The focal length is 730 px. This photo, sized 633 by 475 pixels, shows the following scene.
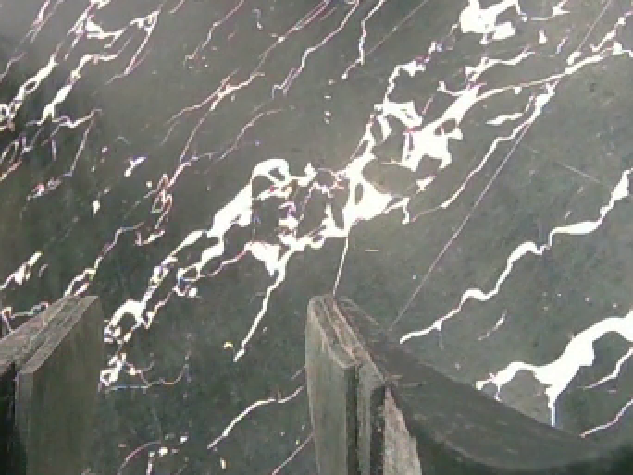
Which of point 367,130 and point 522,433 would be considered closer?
point 522,433

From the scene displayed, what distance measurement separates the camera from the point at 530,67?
271mm

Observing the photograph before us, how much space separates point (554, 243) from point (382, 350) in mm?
154

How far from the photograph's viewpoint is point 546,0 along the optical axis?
0.274 m

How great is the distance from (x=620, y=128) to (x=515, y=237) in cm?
4.8

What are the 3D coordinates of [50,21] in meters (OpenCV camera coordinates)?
(-0.182, -0.149, 0.481)

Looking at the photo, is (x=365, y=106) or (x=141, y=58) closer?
(x=365, y=106)

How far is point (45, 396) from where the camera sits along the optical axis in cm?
10.0

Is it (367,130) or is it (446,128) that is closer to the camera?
(446,128)

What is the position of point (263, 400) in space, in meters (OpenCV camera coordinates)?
(-0.022, 0.067, 0.300)

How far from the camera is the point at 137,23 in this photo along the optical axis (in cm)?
42.0

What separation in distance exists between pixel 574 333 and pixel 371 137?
0.369 feet

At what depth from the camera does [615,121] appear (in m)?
0.249

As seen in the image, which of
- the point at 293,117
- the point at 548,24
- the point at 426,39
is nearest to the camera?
the point at 548,24

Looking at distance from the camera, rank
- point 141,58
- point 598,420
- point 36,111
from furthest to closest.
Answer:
point 36,111, point 141,58, point 598,420

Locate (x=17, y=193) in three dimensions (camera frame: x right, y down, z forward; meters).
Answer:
(-0.193, -0.029, 0.451)

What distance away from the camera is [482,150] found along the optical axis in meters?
0.273

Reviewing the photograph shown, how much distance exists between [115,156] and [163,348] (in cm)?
12.2

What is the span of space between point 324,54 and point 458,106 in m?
0.075

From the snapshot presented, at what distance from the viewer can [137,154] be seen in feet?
1.273

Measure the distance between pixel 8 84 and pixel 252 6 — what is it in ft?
0.742

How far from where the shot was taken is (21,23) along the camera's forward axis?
1.660 feet

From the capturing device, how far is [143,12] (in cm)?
42.0
